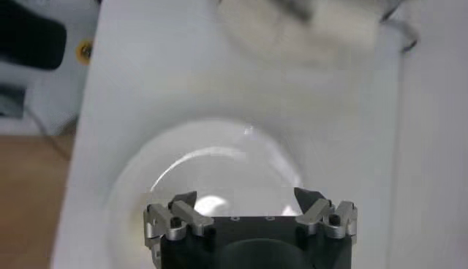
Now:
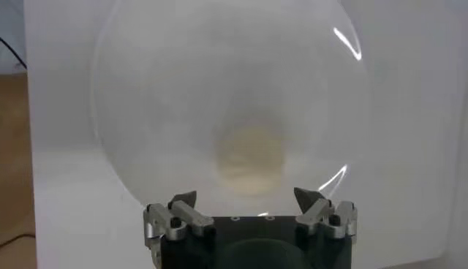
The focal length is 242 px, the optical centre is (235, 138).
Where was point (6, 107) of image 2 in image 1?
[18, 161]
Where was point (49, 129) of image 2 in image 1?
[70, 231]
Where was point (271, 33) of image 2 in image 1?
[236, 170]
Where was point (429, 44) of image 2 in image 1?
[356, 177]
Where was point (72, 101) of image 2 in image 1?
[90, 212]
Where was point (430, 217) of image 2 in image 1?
out of view
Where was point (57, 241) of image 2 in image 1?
out of view
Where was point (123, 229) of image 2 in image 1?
out of view
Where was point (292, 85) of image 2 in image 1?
[249, 206]
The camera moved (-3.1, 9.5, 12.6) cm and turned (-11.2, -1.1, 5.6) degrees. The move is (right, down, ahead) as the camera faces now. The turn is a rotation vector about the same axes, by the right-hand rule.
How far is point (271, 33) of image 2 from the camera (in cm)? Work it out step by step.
In image 1: (236, 170)
Lens distortion: small
Without the rotation = (236, 170) rotated by (11.2, 1.1, -5.6) degrees = (241, 122)
Shift in y = 122 − 33 = 89 px
Pixels from centre = 122 − 138 = -16 px
Depth = (focal length × move down − pixels from centre × move ahead) ÷ shift = (242 × 9.5 − (-16) × 12.6) ÷ 89 = (2299 − (-201.6)) ÷ 89 = 2500.6 ÷ 89 = 28.1 cm
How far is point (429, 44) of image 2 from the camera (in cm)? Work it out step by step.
In image 1: (356, 177)
Lens distortion: small
Without the rotation = (356, 177) rotated by (11.2, 1.1, -5.6) degrees = (362, 117)
Shift in y = 117 − 44 = 73 px
Pixels from centre = 117 − 138 = -21 px
Depth = (focal length × move down − pixels from centre × move ahead) ÷ shift = (242 × 9.5 − (-21) × 12.6) ÷ 73 = (2299 − (-264.6)) ÷ 73 = 2563.6 ÷ 73 = 35.1 cm
